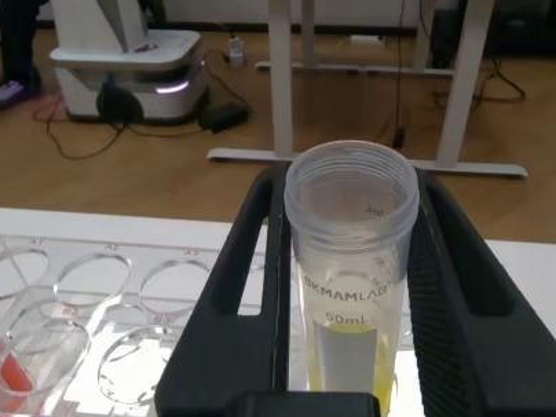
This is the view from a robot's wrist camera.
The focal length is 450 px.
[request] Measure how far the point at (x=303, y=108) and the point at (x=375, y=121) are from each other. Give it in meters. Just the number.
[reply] 0.35
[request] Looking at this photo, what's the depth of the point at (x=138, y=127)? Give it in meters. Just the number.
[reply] 1.97
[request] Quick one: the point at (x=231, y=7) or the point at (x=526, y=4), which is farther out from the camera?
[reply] point at (x=231, y=7)
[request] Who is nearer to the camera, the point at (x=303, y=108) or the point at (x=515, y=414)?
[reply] point at (x=515, y=414)
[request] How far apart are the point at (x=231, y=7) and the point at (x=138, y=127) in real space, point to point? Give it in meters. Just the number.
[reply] 1.49
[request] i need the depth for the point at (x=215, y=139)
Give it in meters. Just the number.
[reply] 1.86
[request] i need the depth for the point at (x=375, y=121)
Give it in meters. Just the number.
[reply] 1.94
